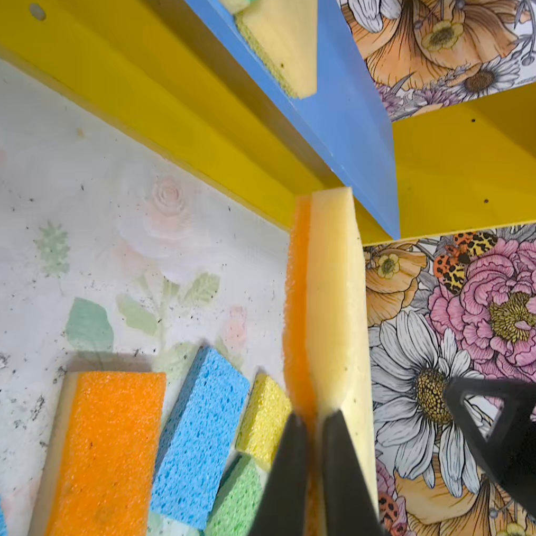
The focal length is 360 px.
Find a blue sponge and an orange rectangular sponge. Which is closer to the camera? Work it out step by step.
Blue sponge: at (196, 438), depth ≈ 31.0 cm
Orange rectangular sponge: at (91, 513), depth ≈ 21.9 cm
Depths: 21.9 < 31.0
Answer: orange rectangular sponge
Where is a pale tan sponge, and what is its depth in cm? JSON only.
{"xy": [277, 24], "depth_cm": 21.4}
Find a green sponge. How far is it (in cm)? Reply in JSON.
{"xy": [239, 498], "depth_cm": 34.0}
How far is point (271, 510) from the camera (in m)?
0.063
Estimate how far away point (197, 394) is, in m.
0.316
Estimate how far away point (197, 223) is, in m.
0.361
